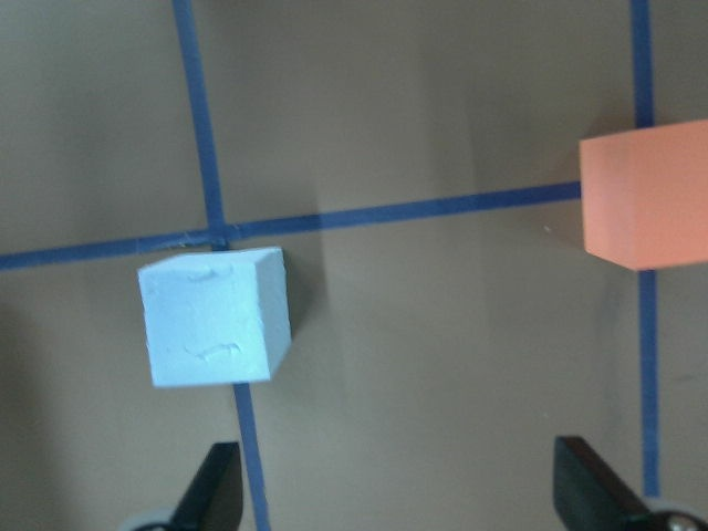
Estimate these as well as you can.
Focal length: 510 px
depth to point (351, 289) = 30.3 cm
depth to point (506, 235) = 29.1 cm
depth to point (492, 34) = 27.4 cm
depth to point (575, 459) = 13.0 cm
